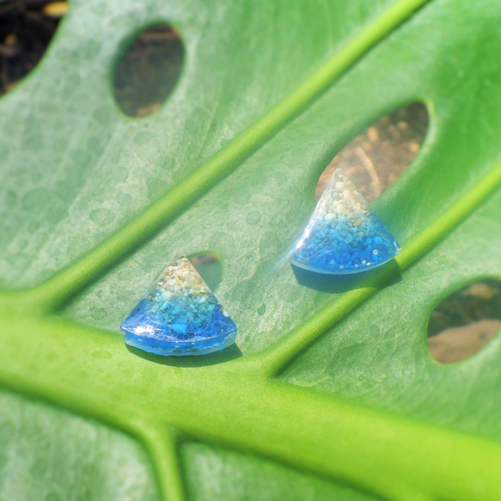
Question: Estimate how far from the lens the blue resin earring near (179,315) is.
Answer: 13.4 centimetres

Question: What is the depth value of the spot at (437,272)?
Answer: 13.8 centimetres

Question: Based on this photo, what's the distance between the blue resin earring near (179,315) and the spot at (375,149)?
Answer: 5.6 centimetres

Question: Estimate, in the real 3D scene, the distance from the spot at (491,182) to the spot at (14,154).
Answer: 7.5 centimetres

Question: Say whether the spot at (14,154) sits closer to the lens than the spot at (375,149) does.
Answer: yes

Question: How far away does the spot at (491,182) sit from the point where this was shot?
Answer: 13.8 centimetres

